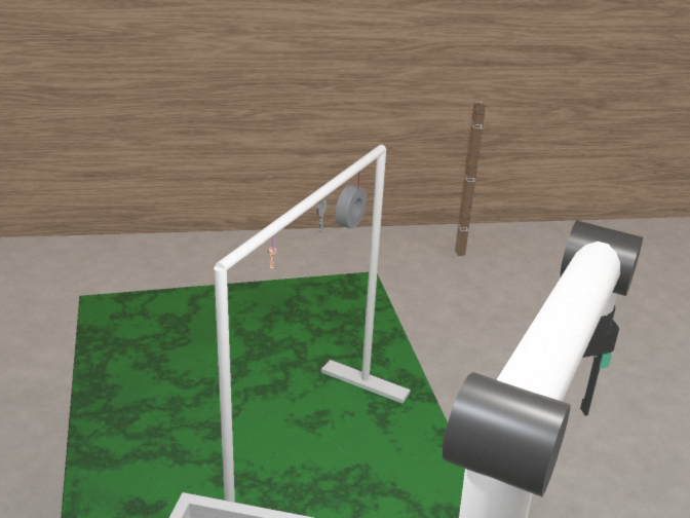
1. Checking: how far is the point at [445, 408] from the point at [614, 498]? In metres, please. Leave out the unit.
0.57
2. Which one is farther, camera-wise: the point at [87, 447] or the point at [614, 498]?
point at [614, 498]
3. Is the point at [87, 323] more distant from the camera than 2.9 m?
no
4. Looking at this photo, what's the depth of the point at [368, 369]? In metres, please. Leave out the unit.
1.43
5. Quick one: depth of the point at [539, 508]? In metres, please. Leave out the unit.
2.24
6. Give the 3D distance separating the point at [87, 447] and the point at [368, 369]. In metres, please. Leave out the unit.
0.47
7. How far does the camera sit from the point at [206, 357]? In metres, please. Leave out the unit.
1.50
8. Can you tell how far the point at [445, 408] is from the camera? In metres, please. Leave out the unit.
2.58
